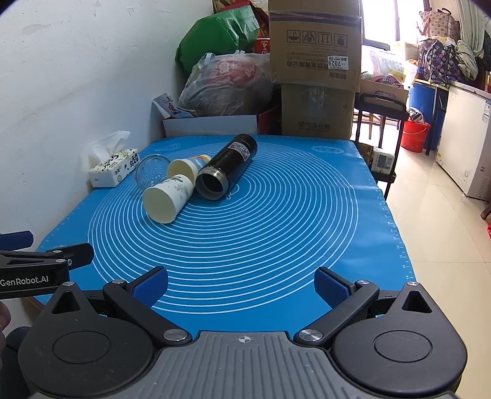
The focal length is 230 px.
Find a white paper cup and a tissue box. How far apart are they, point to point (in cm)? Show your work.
White paper cup: at (166, 198), depth ≈ 35.7 cm
Tissue box: at (110, 173), depth ≈ 49.3 cm
Offset across the image ≈ 21.8 cm
Depth offset = 49.3 - 35.7 = 13.6 cm
Distance = √(offset across the image² + depth offset²) = √(21.8² + 13.6²) = 25.7 cm
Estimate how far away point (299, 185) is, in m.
0.452
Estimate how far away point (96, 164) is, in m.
0.515
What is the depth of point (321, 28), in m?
0.446
